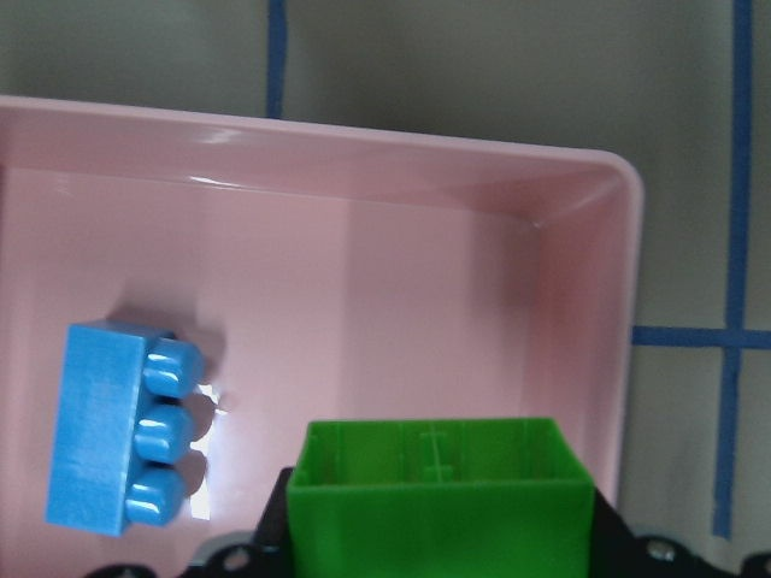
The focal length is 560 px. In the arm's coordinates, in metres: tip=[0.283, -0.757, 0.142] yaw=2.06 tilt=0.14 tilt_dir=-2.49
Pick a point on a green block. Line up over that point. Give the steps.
Green block: at (441, 500)
Spot straight below the gripper: (430, 494)
Error right in the image ≈ 0.001 m
Error up in the image ≈ 0.012 m
Image right, in the arm's axes = (cos(yaw), sin(yaw)) = (cos(2.06), sin(2.06)) = (-0.470, 0.883)
Image up, in the arm's axes = (-sin(yaw), cos(yaw)) = (-0.883, -0.470)
Move = error right * image right + error up * image up = 0.001 * (-0.470, 0.883) + 0.012 * (-0.883, -0.470) = (-0.011, -0.005) m
New position = tip + move = (0.283, -0.757) + (-0.011, -0.005) = (0.272, -0.762) m
Distance to move = sqrt((-0.011)^2 + (-0.005)^2) = 0.012 m
Lined up already (within 0.02 m)? 0.012 < 0.02, so yes
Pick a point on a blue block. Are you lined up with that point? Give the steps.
Blue block: at (127, 446)
Spot straight below the gripper: (430, 494)
Error right in the image ≈ -0.140 m
Error up in the image ≈ -0.008 m, after correcting for the viewing angle (in raw pixels, the point is above the landing spot)
Image right, in the arm's axes = (cos(yaw), sin(yaw)) = (cos(2.06), sin(2.06)) = (-0.470, 0.883)
Image up, in the arm's axes = (-sin(yaw), cos(yaw)) = (-0.883, -0.470)
Move = error right * image right + error up * image up = -0.140 * (-0.470, 0.883) + (-0.008) * (-0.883, -0.470) = (0.073, -0.120) m
New position = tip + move = (0.283, -0.757) + (0.073, -0.120) = (0.356, -0.877) m
Distance to move = sqrt(0.073^2 + (-0.120)^2) = 0.140 m
Lined up (within 0.02 m)? 0.140 >= 0.02, so no
